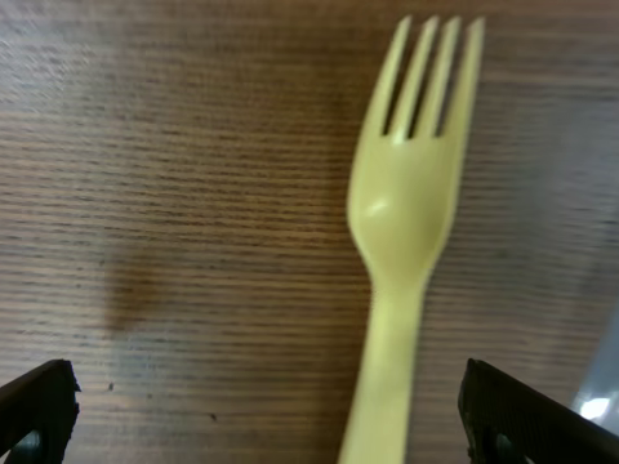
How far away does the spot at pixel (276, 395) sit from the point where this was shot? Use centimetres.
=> 12.1 centimeters.
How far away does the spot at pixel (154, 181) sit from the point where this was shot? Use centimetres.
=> 9.9 centimeters.
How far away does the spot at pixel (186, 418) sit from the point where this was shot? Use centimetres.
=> 11.9 centimeters.
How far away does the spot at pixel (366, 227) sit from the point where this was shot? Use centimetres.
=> 10.4 centimeters.
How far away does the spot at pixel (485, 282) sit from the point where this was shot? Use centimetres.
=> 12.0 centimeters.
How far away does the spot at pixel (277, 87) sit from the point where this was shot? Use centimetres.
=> 9.7 centimeters.
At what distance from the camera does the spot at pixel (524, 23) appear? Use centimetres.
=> 10.1 centimeters.
